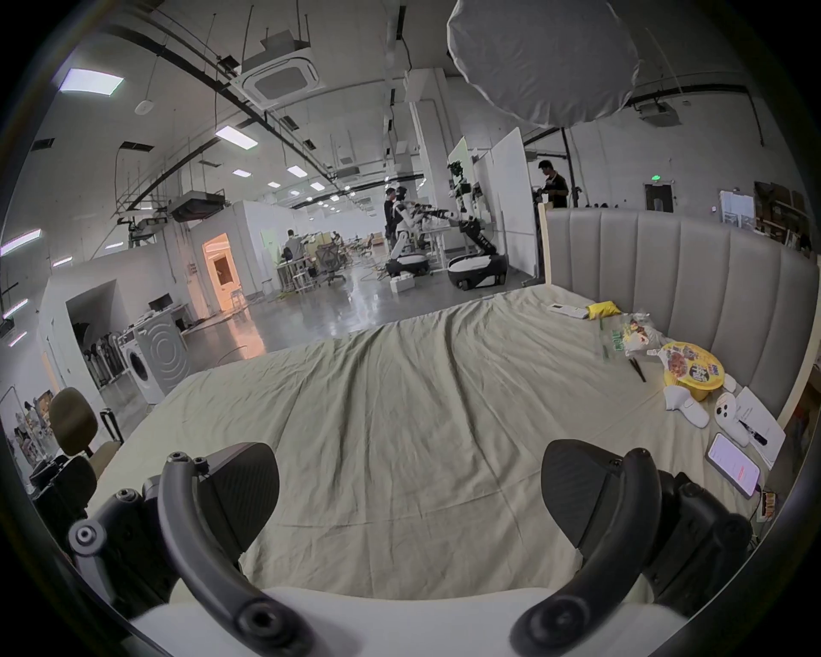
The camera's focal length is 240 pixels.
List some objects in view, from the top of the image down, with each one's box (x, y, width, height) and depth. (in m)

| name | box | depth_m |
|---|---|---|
| ceiling air conditioner | [335, 166, 25, 16] | 6.496 |
| office chair | [316, 243, 30, 43] | 4.812 |
| yellow cloth | [587, 301, 34, 19] | 0.650 |

